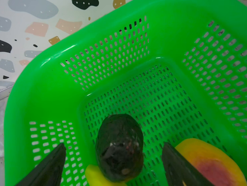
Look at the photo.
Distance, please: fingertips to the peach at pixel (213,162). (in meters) The gap is 0.095 meters.
